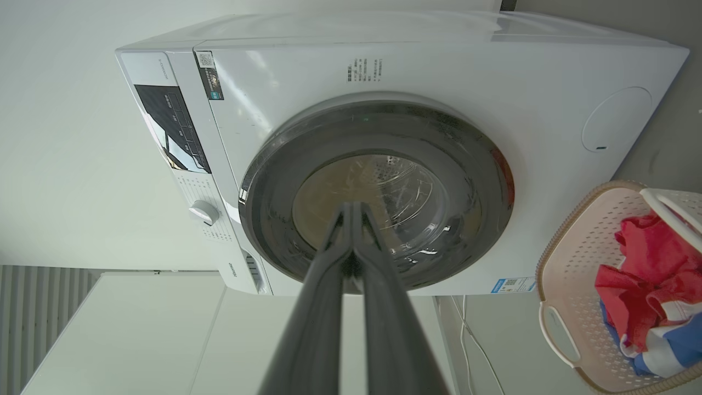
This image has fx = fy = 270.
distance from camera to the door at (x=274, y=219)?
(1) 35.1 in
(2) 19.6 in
(2)

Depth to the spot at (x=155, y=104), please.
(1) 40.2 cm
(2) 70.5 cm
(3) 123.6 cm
(1)

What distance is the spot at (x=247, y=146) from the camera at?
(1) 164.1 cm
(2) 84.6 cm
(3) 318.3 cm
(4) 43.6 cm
(4)

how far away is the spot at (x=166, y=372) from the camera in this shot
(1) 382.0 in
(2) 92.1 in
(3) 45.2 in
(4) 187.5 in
(3)

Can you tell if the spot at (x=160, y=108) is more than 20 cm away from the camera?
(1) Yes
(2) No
(1)

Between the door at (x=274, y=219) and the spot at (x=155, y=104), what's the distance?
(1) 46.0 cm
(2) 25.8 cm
(2)

